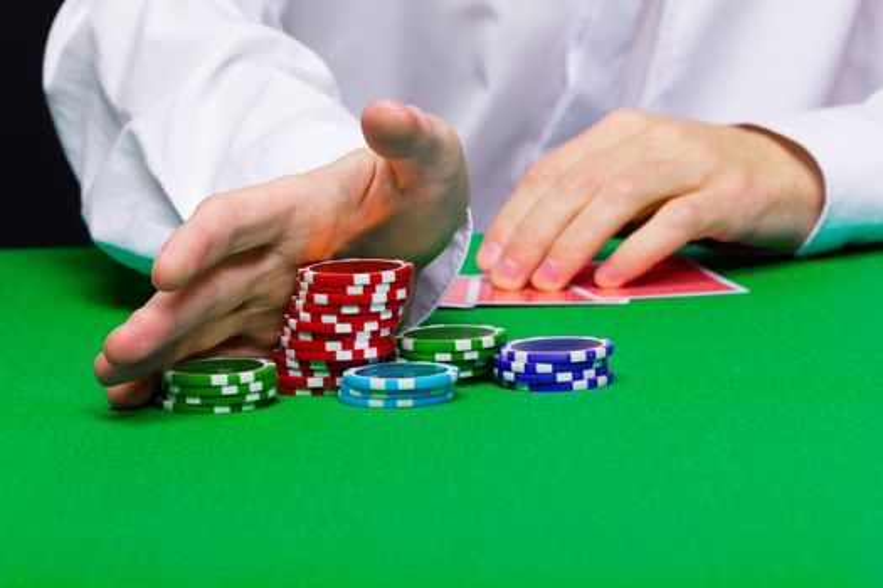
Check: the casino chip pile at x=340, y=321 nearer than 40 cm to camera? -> no
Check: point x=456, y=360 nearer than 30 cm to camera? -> no
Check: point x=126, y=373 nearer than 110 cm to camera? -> yes
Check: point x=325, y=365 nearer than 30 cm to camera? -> no
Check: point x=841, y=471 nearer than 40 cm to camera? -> no
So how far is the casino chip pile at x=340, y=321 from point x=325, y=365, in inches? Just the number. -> 0.6
